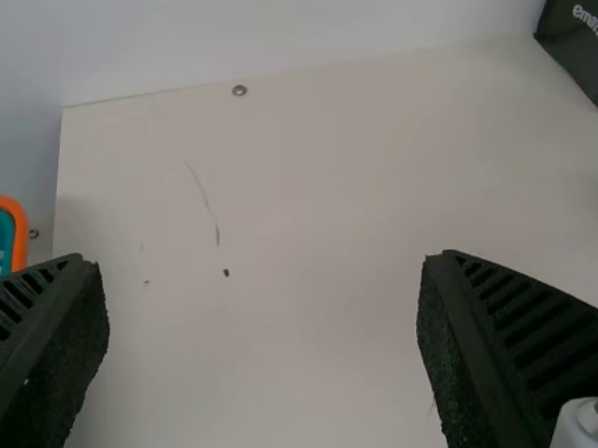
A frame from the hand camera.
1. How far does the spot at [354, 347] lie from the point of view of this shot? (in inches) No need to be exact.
14
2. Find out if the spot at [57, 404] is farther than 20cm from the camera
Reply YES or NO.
NO.
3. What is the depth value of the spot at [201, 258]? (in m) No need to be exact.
0.40
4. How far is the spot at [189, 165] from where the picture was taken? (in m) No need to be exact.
0.46
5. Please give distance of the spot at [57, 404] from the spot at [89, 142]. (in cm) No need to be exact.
43
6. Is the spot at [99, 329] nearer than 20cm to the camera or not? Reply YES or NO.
YES.
